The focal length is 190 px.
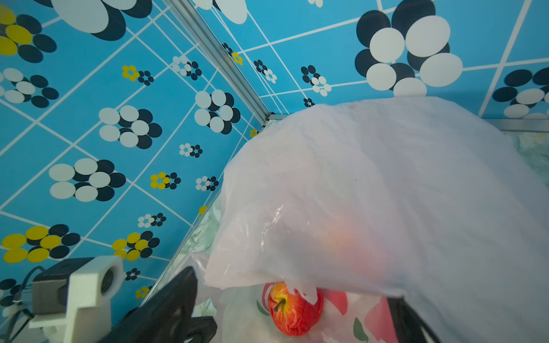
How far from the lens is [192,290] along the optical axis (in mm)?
89

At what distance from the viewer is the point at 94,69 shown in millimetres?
406

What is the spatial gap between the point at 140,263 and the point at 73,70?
456 millimetres

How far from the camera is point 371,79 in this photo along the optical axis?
0.383m

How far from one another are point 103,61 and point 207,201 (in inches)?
16.19

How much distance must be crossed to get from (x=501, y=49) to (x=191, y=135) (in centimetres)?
65.0

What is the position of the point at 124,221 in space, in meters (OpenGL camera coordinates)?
(-0.424, -0.132, -0.488)

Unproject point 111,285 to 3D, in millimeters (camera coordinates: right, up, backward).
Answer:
(-151, -94, -162)

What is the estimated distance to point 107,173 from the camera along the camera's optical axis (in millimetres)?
449

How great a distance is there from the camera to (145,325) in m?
0.061

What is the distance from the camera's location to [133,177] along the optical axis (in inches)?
19.09

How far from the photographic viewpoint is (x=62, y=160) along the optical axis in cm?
39.7

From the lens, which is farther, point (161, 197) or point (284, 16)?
point (161, 197)

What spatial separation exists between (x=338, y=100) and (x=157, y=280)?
27.52 inches

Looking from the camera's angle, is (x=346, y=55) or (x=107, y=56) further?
(x=107, y=56)

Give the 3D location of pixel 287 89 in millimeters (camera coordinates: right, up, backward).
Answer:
(-7, 207, -544)

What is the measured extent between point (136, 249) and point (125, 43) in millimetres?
478

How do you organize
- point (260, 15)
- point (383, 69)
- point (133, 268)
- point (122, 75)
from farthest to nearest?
point (133, 268)
point (122, 75)
point (260, 15)
point (383, 69)

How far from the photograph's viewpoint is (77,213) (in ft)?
1.399

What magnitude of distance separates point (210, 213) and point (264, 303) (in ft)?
0.967

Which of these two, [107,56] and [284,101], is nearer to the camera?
[107,56]

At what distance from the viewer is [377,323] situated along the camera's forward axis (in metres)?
0.236

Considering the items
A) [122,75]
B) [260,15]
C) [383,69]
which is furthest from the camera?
[122,75]
